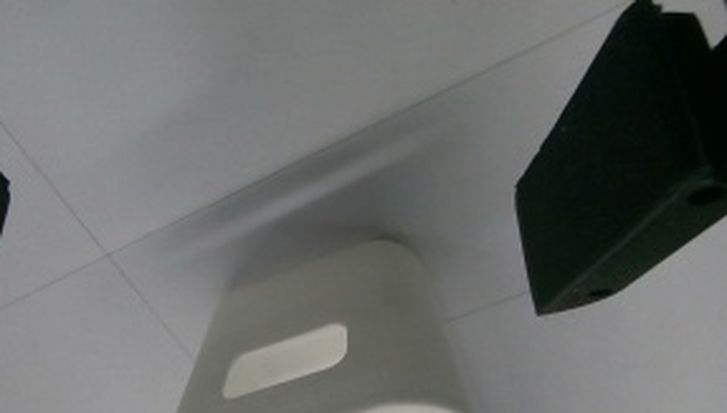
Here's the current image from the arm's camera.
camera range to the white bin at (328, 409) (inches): 5.3
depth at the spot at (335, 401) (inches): 5.3
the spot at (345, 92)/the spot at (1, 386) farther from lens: spot at (1, 386)
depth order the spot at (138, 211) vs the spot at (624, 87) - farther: spot at (138, 211)
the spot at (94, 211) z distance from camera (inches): 8.0
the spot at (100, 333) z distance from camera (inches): 9.1
